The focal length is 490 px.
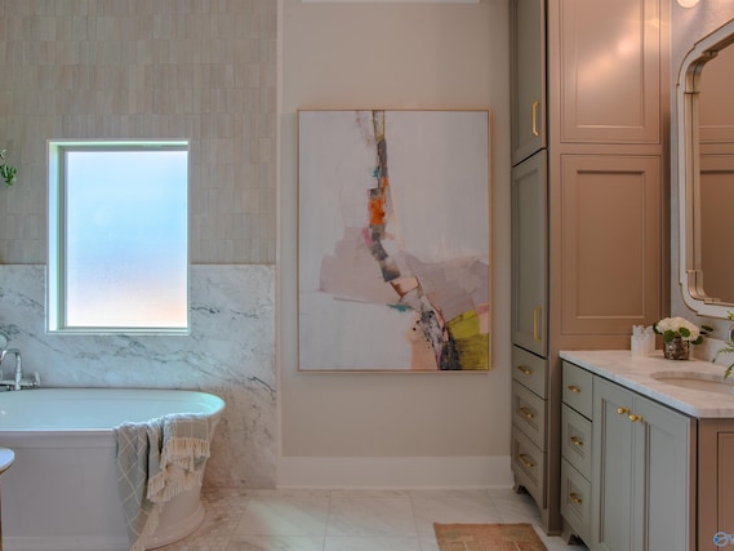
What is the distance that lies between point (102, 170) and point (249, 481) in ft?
6.63

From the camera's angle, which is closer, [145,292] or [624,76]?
[624,76]

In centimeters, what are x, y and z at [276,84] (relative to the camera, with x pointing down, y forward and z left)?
(-109, 277, 52)

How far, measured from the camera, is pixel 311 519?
2440 millimetres

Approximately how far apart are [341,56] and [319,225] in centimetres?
98

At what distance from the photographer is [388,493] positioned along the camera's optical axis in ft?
8.92

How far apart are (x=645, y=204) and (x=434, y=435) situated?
1.62m

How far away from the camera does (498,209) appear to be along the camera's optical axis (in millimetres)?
2800

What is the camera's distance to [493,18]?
2.79m

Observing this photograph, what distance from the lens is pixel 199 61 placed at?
277cm

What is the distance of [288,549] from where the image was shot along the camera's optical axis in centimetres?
218

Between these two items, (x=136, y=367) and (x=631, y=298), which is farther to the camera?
(x=136, y=367)

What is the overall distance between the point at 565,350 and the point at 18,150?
315cm

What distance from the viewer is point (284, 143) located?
9.21ft

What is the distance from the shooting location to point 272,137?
9.11 ft

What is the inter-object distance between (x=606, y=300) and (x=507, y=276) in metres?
0.63

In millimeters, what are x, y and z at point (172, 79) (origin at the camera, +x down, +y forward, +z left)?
(-1123, 2766, 1117)

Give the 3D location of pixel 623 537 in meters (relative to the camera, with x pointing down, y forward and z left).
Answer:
(0.93, 1.75, -0.91)

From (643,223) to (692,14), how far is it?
91 centimetres

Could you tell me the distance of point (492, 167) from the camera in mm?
2777

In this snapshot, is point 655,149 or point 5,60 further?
point 5,60
